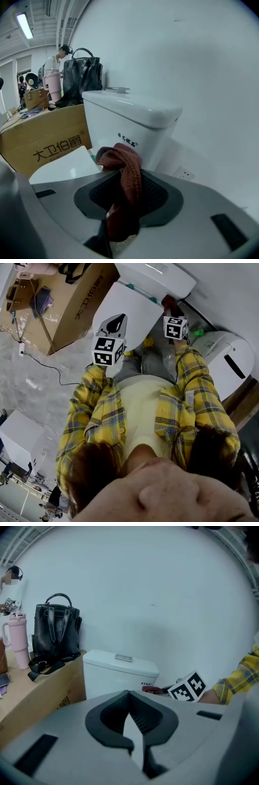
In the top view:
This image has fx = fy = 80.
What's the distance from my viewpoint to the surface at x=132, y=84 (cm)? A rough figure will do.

Its depth is about 34 cm.

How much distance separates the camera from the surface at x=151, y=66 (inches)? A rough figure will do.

Maybe 10 in.

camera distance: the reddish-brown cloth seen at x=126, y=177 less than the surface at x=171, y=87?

yes

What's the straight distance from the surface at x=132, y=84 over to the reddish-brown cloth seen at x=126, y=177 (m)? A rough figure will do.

It comes to 0.38 m.

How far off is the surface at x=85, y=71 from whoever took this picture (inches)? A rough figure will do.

Roughly 14 in.

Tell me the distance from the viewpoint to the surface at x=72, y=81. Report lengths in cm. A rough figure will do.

Maybe 33 cm.

